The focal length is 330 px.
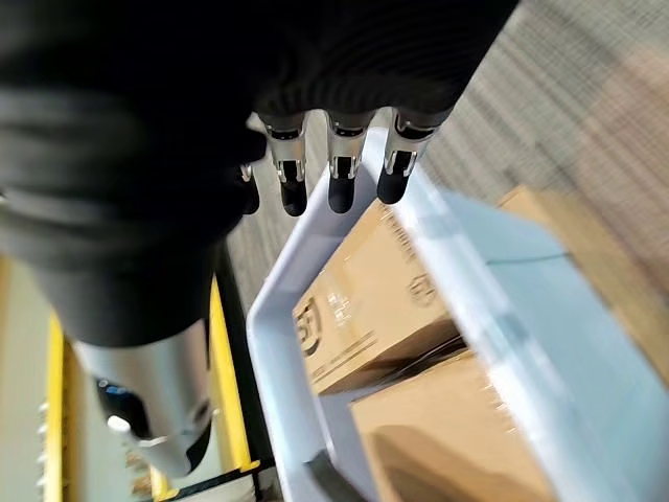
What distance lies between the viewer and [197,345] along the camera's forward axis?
0.074 m

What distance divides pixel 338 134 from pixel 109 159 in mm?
96

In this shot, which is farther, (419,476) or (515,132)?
(515,132)

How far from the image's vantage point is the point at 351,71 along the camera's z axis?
64 millimetres

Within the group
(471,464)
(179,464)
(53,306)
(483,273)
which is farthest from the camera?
(471,464)

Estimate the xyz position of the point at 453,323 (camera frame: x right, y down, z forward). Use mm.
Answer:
(114, 48, 280)

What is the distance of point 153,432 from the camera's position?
77mm

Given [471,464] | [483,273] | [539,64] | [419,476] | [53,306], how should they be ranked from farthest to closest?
[539,64]
[419,476]
[471,464]
[483,273]
[53,306]

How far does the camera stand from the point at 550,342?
261 millimetres

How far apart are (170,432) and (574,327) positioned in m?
0.344

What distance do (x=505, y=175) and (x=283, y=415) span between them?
0.525 meters

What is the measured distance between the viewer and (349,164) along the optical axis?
14.7 cm

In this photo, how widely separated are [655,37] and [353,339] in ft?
1.754

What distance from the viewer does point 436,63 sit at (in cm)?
6.6

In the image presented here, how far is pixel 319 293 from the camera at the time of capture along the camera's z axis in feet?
1.380

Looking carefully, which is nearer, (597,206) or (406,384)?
(406,384)

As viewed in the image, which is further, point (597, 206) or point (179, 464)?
point (597, 206)

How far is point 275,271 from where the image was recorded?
443 millimetres

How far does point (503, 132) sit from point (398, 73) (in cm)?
60.0

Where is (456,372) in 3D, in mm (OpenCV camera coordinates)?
(124, 95, 298)

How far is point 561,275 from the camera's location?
344mm

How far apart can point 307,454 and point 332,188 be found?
0.425m

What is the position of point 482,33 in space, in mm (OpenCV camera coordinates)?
(30, -43, 61)
